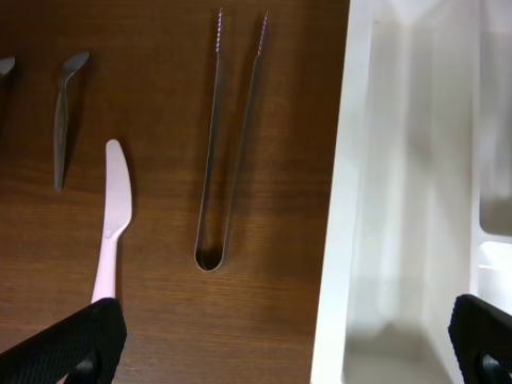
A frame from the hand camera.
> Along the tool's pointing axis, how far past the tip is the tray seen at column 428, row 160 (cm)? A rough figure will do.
19 centimeters.
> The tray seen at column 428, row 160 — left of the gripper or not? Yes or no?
No.
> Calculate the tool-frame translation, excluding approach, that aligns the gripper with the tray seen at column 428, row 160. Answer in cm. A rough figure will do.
11 centimeters to the right, 3 centimeters down.
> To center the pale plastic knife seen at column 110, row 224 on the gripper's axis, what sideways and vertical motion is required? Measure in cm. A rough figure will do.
14 centimeters to the left, 7 centimeters down.
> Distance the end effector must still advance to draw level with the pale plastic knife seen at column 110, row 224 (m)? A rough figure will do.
0.16 meters.
